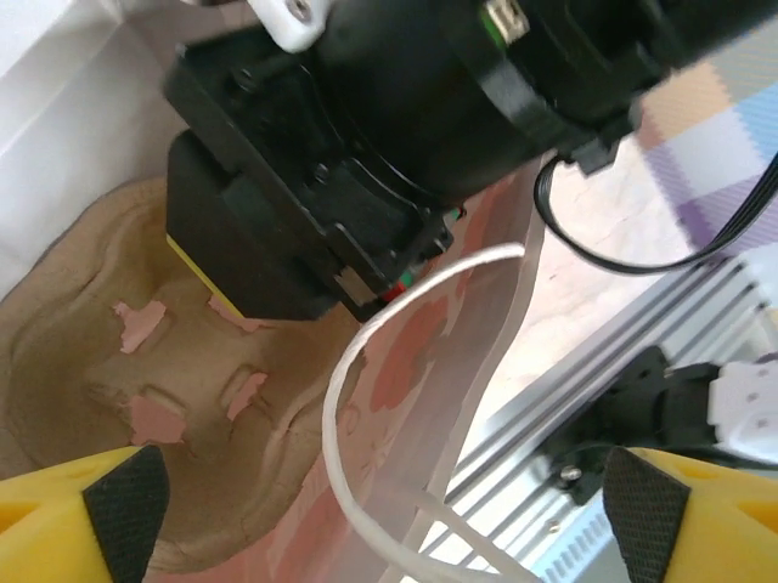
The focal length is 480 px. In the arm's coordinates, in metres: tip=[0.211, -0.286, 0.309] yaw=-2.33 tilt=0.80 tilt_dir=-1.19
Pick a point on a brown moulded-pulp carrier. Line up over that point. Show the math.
Brown moulded-pulp carrier: pixel (110, 366)
Where the gripper would land: (296, 450)
Gap right in the picture ≈ -0.060 m
Gap up in the picture ≈ 0.027 m
Picture right, in the arm's axes = (cos(yaw), sin(yaw)) = (cos(-2.33), sin(-2.33)) = (-0.688, -0.725)
Picture up, in the arm's axes = (-sin(yaw), cos(yaw)) = (0.725, -0.688)
Move = gap right × picture right + gap up × picture up = -0.060 × (-0.688, -0.725) + 0.027 × (0.725, -0.688) = (0.061, 0.025) m
Target = tip + move = (0.211, -0.286) + (0.061, 0.025) = (0.272, -0.261) m
Distance to move = √(0.061² + 0.025²) = 0.066 m
Lined up already (within 0.02 m)? 0.066 ≥ 0.02, so no
